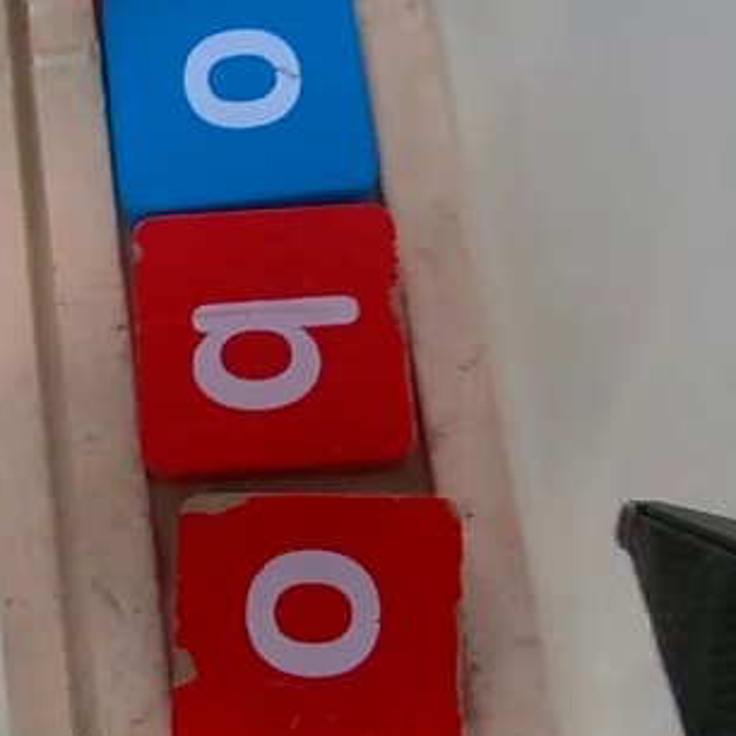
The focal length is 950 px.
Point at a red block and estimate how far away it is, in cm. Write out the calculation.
Position in the image: (316, 633)
Edges: (176, 643), (458, 643)
Size in pixels = 458 − 176 = 282 px
Physical size ≈ 2.9 cm
Distance = focal length × physical size / size in pixels = 950 × 2.9 / 282 = 9.8 cm
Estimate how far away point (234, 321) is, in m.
0.109
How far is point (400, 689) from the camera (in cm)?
9.7
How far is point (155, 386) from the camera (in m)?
0.108
